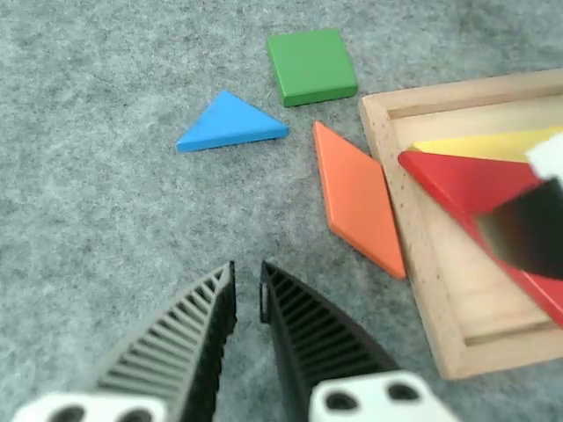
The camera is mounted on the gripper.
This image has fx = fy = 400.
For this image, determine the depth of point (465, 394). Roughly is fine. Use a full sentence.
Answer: From where the picture was taken, point (465, 394) is about 0.14 m away.
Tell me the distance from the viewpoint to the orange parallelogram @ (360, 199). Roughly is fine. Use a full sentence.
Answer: Seen from the camera, the orange parallelogram @ (360, 199) lies at a depth of 0.15 m.
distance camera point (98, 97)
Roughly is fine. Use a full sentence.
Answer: Relative to the camera, point (98, 97) sits at a depth of 0.17 m.
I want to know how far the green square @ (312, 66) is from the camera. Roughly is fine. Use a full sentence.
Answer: In this image, the depth of the green square @ (312, 66) is roughly 0.17 m.
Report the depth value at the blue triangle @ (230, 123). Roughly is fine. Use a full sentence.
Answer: Measured from the camera, the blue triangle @ (230, 123) is 0.16 m away.
